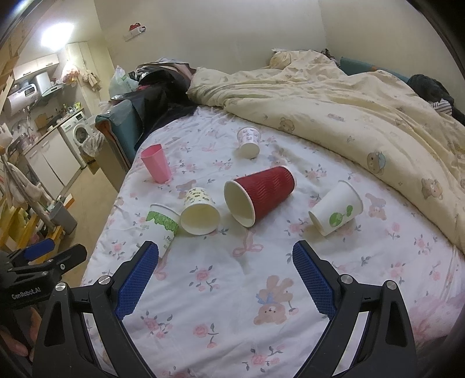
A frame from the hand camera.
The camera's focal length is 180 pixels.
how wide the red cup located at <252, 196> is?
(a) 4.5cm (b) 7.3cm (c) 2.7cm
b
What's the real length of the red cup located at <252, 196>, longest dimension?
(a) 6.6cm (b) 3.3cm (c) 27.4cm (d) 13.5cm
d
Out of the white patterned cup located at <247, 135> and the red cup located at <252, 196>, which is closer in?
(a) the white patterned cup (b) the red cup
b
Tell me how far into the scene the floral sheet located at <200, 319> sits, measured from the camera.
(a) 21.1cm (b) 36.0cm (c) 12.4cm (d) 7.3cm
a
